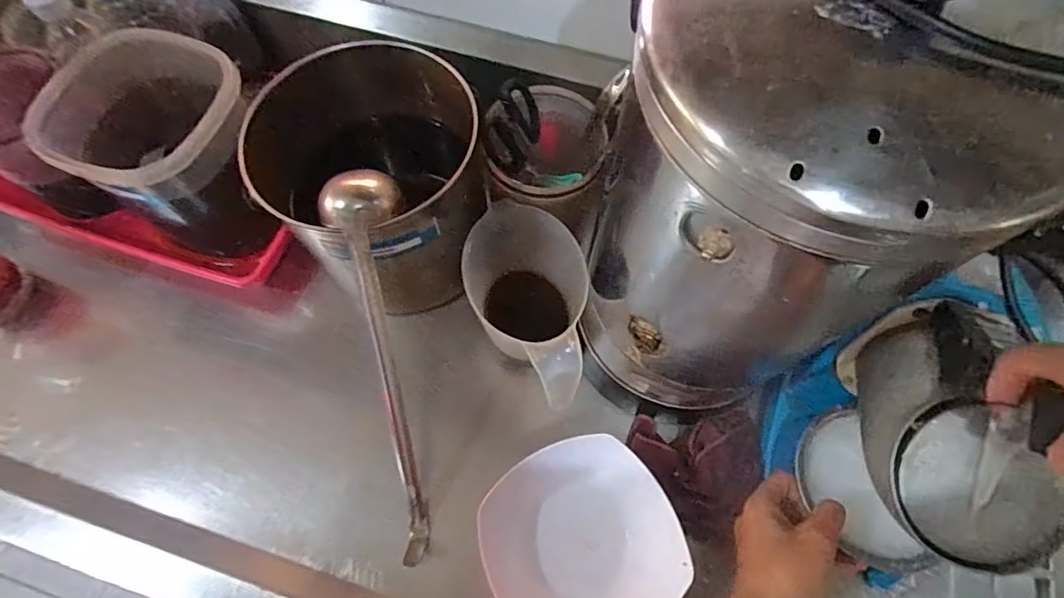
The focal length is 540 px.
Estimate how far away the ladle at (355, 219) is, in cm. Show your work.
Endpoints: (371, 168), (405, 566)
Real span ≈ 36.3 cm
Apparent span = √((405 - 371)² + (566 - 168)²) = 399 px
Depth = focal length · real span / apparent span = 540 · 36.3 / 399 = 49.1 cm
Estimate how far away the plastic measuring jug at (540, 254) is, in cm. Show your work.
Endpoints: (553, 215), (553, 409)
Real span ≈ 19.5 cm
Apparent span = 409 - 215 = 194 px
Depth = focal length · real span / apparent span = 540 · 19.5 / 194 = 54.3 cm
